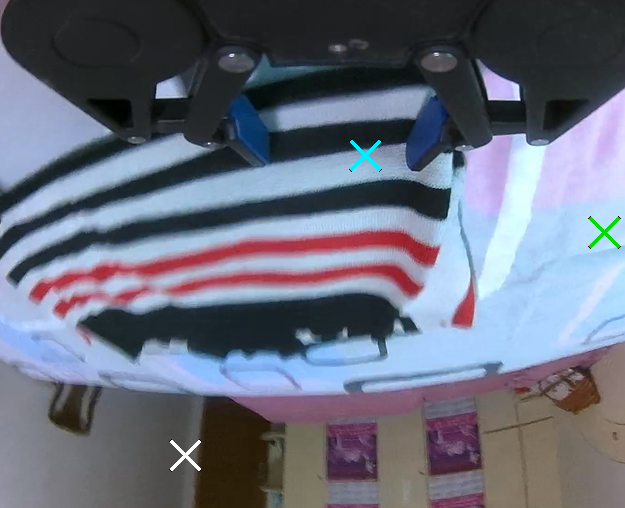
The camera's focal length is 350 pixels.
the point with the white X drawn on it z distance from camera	282.7 cm
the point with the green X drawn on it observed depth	19.0 cm
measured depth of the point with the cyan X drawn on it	15.8 cm
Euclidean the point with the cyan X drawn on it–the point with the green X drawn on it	20.0 cm
